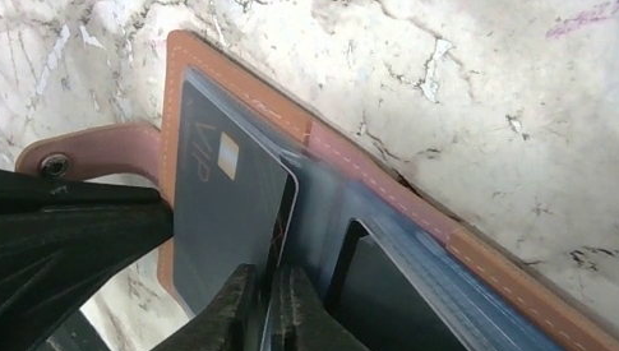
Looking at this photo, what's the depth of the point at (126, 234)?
17.9 cm
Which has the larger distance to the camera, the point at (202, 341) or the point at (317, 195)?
The point at (317, 195)
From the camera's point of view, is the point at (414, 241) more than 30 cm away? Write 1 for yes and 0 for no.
0
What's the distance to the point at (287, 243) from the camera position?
14.6 cm
